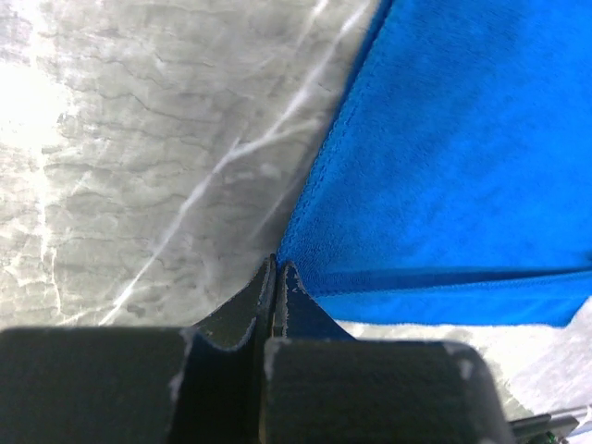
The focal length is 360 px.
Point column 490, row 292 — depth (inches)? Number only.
9.4

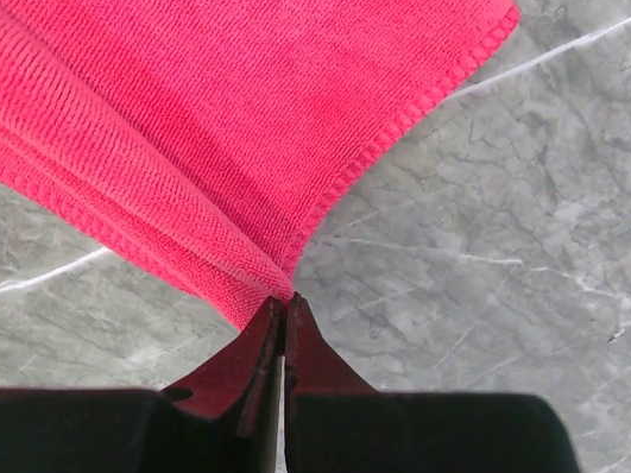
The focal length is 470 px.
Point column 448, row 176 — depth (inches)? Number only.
7.3

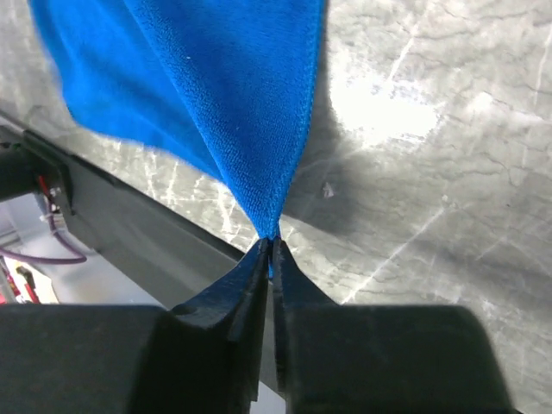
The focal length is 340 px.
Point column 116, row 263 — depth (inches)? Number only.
16.0

